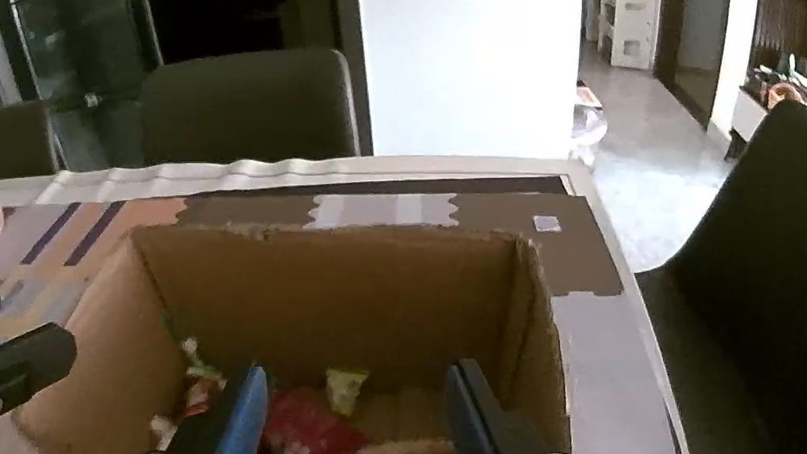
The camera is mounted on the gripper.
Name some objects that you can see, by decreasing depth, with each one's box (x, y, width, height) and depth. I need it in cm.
1. black chair: [141, 49, 218, 115], 70.9 cm
2. green snack packet: [326, 368, 43, 49], 31.4 cm

